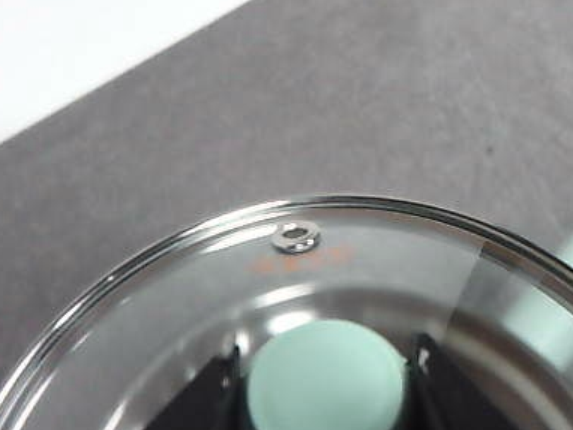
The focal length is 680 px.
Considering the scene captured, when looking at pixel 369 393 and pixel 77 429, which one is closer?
pixel 369 393

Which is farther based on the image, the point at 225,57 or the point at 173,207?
the point at 225,57

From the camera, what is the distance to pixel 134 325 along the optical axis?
0.592 feet

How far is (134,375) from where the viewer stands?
6.98 inches

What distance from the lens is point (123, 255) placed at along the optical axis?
0.443 metres

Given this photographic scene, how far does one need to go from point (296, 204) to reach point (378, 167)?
29.4cm

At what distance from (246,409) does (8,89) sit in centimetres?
46.8

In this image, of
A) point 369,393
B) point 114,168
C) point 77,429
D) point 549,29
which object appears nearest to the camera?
point 369,393

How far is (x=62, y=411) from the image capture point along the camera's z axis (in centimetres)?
16.6

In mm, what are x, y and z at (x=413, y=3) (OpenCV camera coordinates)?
(117, -195, 618)

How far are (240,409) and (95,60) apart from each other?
0.495 metres

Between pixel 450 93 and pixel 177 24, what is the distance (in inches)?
9.64

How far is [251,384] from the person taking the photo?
112 mm

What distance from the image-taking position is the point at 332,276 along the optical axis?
192 millimetres

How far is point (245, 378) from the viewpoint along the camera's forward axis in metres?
0.122

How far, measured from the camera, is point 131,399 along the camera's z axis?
17.6cm

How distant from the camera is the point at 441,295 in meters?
0.189

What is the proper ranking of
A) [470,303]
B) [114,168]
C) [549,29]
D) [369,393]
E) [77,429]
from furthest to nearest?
[549,29]
[114,168]
[470,303]
[77,429]
[369,393]

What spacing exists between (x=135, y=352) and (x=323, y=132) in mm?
349

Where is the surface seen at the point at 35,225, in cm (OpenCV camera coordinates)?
(-16.7, 0.7, 46.8)

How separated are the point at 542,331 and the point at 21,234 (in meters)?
0.374

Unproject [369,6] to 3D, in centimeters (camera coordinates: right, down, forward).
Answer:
(7.6, -19.2, 61.9)

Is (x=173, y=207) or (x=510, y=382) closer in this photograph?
(x=510, y=382)
